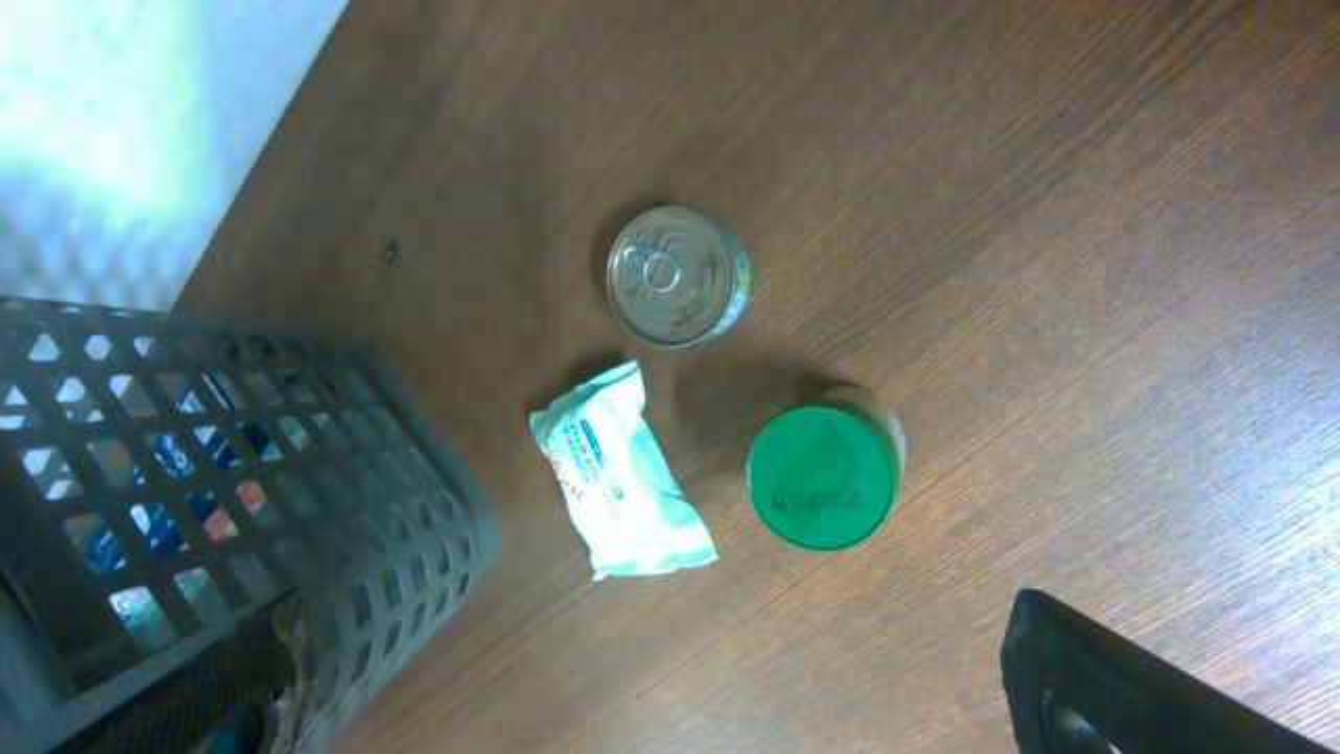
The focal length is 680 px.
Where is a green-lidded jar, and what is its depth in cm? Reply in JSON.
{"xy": [825, 468], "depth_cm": 29.7}
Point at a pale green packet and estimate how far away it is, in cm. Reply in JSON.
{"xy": [635, 516], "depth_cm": 38.3}
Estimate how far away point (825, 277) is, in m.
0.369
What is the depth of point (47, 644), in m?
0.222
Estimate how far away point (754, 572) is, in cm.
40.2
